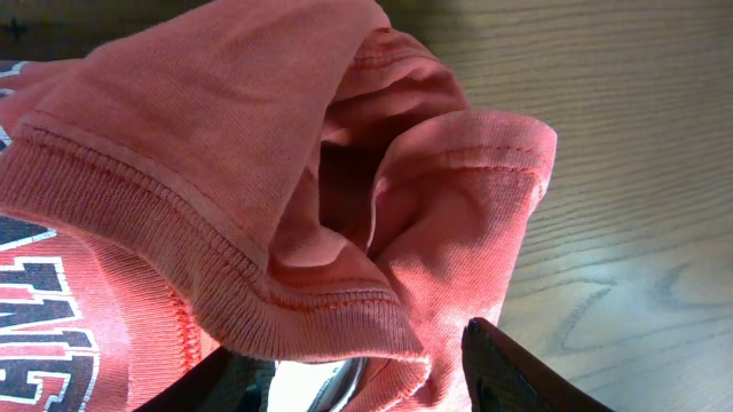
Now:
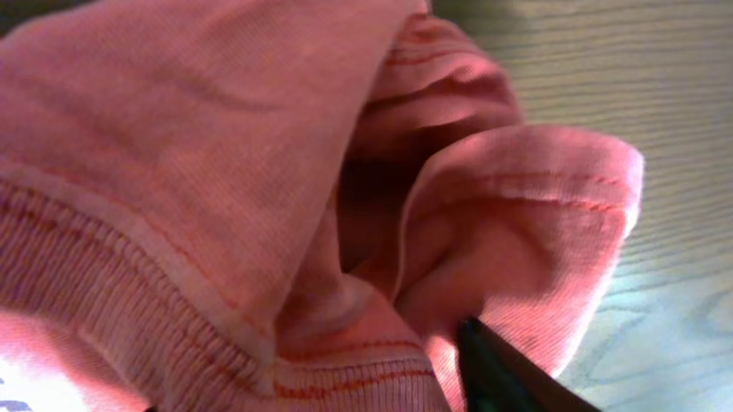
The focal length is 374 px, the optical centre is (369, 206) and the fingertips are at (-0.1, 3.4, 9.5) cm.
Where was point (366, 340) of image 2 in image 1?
[343, 276]
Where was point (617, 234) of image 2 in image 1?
[529, 189]
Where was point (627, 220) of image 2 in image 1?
[538, 179]
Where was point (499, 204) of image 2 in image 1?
[449, 174]
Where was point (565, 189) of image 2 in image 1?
[492, 157]
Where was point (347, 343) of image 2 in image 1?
[328, 278]
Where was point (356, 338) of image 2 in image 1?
[335, 274]
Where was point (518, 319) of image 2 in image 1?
[462, 263]
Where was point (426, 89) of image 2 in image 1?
[389, 87]
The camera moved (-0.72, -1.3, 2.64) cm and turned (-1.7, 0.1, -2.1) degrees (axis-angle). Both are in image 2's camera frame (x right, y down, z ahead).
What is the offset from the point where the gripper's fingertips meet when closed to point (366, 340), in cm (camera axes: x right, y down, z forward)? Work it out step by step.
Same point in image 1: (343, 276)
Lens distortion: small
With the camera's turn undone = (343, 276) rotated by (1.7, -0.1, 2.1) degrees = (340, 264)
Parallax in y = 264 - 340 = -76 px
Pixels from centre = 264 - 206 = 58 px
Depth = (focal length · move down - pixels from centre · move ahead) / parallax = (374 · (-1.3) - 58 · 2.64) / (-76) = (-486.2 - 153.12) / (-76) = -639.32 / (-76) = 8.4 cm
Right of the camera = (x - centre x) · depth / focal length = (366 - 369) · 8.4 / 374 = -0.1 cm
Down from the camera = (y - centre y) · depth / focal length = (340 - 206) · 8.4 / 374 = 3.0 cm
From the fingertips = (right, down, depth) - fingertips = (-0.1, 3.0, 8.4) - (-0.1, 3.4, 9.5) = (0.0, -0.4, -1.1) cm
Between the fingers? yes
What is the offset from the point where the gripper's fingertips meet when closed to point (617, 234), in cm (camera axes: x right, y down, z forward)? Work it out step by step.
Same point in image 1: (529, 189)
Lens distortion: small
With the camera's turn undone = (529, 189) rotated by (1.7, -0.1, 2.1) degrees = (529, 184)
Parallax in x = 529 - 617 = -88 px
Pixels from centre = 529 - 369 = 160 px
Depth = (focal length · move right - pixels from centre · move ahead) / parallax = (374 · (-0.72) - 160 · 2.64) / (-88) = (-269.28 - 422.4) / (-88) = -691.68 / (-88) = 7.9 cm
Right of the camera = (x - centre x) · depth / focal length = (617 - 369) · 7.9 / 374 = 5.2 cm
Down from the camera = (y - centre y) · depth / focal length = (234 - 206) · 7.9 / 374 = 0.6 cm
From the fingertips = (right, down, depth) - fingertips = (5.2, 0.6, 7.9) - (-0.1, 3.4, 9.5) = (5.3, -2.8, -1.6) cm
Between the fingers? no
